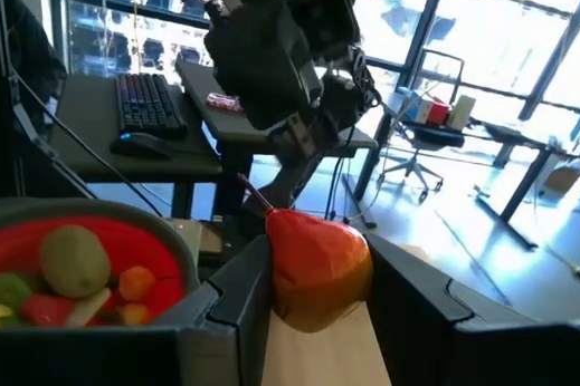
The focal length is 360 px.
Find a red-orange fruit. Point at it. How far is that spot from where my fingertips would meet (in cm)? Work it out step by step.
Where the fingertips would meet: at (322, 247), depth ≈ 10.9 cm
Red-orange fruit: at (315, 267), depth ≈ 8.6 cm
Ahead = object depth − fingertip depth = 8.6 − 10.9 = -2.3 cm
Right of the fingertips ≈ -0.4 cm
Down from the fingertips ≈ 0.1 cm
Distance = √(ahead² + right² + down²) = √((-2.3)² + (-0.4)² + 0.1²) = 2.3 cm
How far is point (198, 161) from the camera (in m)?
0.836
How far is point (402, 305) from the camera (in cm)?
7.5
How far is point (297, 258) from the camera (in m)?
0.088
